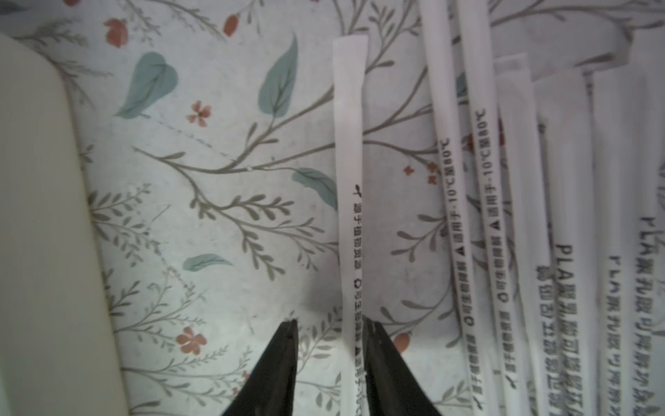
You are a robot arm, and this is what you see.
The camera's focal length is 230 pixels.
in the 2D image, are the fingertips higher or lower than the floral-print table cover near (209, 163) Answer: Lower.
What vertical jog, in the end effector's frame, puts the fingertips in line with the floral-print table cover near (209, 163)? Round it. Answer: 2 in up.
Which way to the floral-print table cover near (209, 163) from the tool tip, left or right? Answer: Left.
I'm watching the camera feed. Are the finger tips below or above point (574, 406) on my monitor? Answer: Above.
